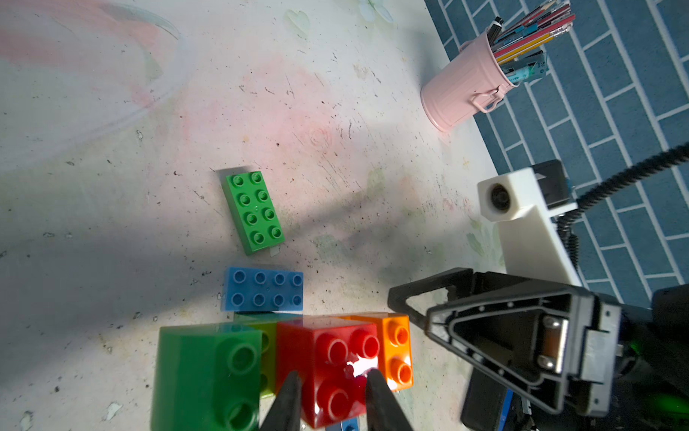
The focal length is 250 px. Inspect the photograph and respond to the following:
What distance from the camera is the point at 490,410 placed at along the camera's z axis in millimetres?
302

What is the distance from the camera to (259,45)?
292 millimetres

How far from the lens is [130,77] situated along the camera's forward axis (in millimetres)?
205

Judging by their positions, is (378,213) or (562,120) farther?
(562,120)

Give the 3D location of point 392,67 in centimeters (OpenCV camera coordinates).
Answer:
(7.8, -22.9, 44.0)

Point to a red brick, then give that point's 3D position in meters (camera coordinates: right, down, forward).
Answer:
(324, 352), at (-0.007, 0.045, 0.086)

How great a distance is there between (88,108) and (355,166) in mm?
248

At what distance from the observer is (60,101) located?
17.5cm

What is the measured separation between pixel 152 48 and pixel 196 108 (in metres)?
0.058

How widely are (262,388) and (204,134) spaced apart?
0.209 meters

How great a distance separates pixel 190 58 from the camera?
0.240 meters

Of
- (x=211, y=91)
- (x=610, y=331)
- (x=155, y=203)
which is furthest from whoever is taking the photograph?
(x=211, y=91)

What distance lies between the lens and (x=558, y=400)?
13.2 cm

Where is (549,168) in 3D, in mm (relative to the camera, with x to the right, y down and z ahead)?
(132, -28, 171)

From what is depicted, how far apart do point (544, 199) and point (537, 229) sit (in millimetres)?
18

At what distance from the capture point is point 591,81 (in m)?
0.493

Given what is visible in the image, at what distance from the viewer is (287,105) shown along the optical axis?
0.290 meters
